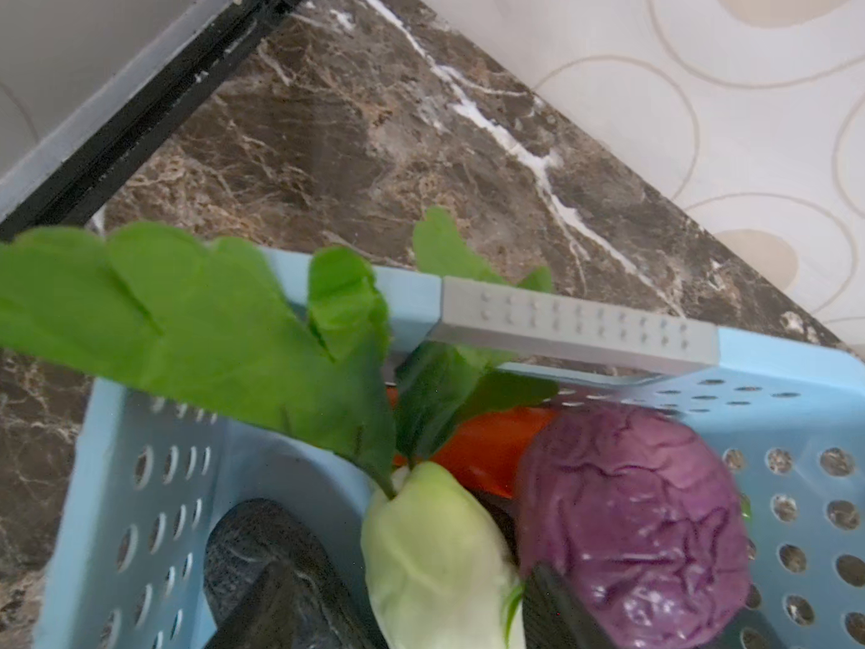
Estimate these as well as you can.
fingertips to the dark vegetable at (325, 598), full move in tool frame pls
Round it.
Go 2 centimeters to the left, 3 centimeters down and 2 centimeters forward.
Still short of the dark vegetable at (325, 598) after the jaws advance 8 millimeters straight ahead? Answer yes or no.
yes
